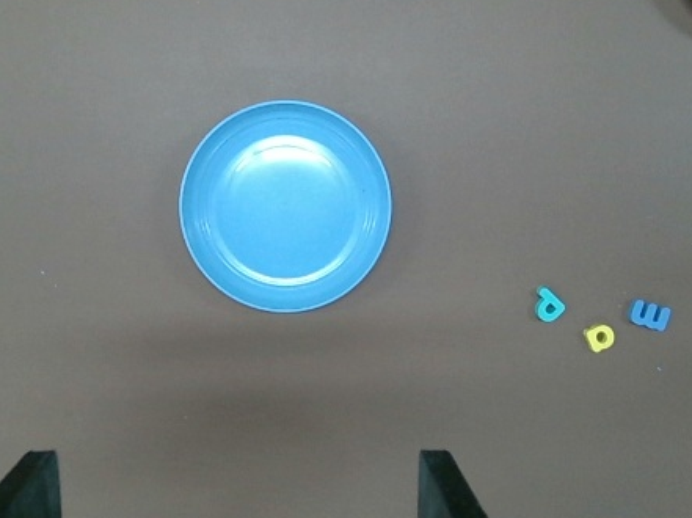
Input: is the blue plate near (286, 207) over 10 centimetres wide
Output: Yes
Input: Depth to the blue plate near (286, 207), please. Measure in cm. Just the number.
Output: 58.3
